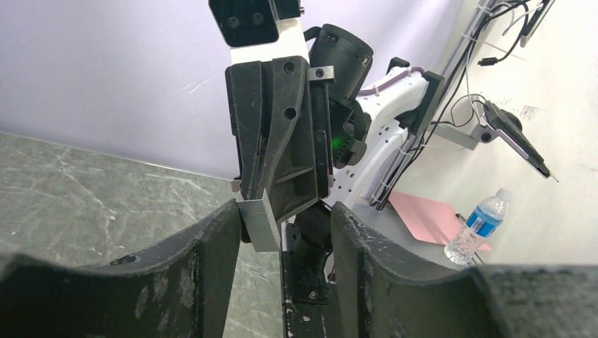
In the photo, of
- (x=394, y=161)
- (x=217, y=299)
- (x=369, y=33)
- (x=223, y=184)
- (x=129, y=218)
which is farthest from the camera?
(x=394, y=161)

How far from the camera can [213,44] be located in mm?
648

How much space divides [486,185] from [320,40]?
1031 millimetres

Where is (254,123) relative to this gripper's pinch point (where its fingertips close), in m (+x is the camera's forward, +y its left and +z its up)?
(0.041, 0.021, 0.047)

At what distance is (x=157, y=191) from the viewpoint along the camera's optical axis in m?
0.65

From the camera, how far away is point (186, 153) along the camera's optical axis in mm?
781

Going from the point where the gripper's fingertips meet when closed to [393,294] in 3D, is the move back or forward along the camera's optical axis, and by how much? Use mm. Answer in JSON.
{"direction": "back", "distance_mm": 89}

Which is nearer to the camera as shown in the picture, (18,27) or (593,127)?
(18,27)

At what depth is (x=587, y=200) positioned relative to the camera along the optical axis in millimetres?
1079

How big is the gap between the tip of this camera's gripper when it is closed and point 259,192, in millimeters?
17

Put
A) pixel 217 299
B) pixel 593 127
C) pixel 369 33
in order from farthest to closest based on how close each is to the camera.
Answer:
1. pixel 593 127
2. pixel 369 33
3. pixel 217 299

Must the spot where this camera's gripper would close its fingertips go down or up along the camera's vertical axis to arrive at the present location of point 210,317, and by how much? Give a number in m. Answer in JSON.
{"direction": "down", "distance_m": 0.033}

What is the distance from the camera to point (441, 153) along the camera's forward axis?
1.01m

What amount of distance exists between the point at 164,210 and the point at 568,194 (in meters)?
1.32

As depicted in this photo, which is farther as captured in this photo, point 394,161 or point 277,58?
point 394,161

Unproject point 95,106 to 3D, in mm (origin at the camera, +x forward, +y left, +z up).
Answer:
(694, 467, 148)

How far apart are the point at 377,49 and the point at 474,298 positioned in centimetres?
74.3

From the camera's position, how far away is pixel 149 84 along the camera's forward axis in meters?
0.68

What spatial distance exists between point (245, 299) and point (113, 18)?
60.1cm

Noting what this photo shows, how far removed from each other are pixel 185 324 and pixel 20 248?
1.769 ft

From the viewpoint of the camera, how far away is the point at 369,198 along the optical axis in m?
0.88

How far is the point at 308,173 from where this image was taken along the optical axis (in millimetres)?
214

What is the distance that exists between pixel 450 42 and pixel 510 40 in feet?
0.42

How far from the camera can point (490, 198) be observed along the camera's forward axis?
0.72m

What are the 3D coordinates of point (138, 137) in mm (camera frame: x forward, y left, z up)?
(745, 393, 82)

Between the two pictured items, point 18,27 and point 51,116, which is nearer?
point 18,27

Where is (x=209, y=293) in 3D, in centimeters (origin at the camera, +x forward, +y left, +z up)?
(10.2, 3.0, -4.1)
